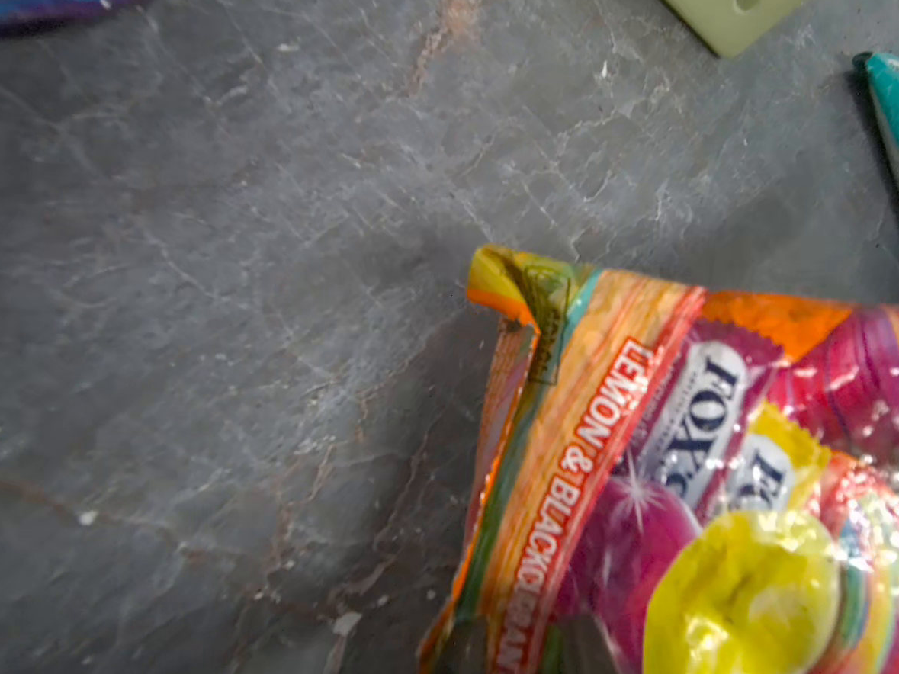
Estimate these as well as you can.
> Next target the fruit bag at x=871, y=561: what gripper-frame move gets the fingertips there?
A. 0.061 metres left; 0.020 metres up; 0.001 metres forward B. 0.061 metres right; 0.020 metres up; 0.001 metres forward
B
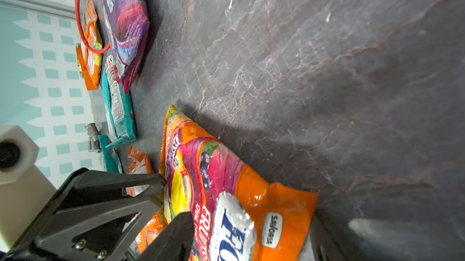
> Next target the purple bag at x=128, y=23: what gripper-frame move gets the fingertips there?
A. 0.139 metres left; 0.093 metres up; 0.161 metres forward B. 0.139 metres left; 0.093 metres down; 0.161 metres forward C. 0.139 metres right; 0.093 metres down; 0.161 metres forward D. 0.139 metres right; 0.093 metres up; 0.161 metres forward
A
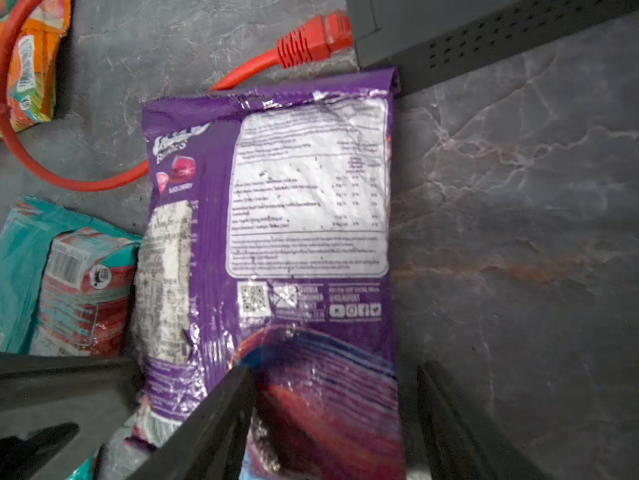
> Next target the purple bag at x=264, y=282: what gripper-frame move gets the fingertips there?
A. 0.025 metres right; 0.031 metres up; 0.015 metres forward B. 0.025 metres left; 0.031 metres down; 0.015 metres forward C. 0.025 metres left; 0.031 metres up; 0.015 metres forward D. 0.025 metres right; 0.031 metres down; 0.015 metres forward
C
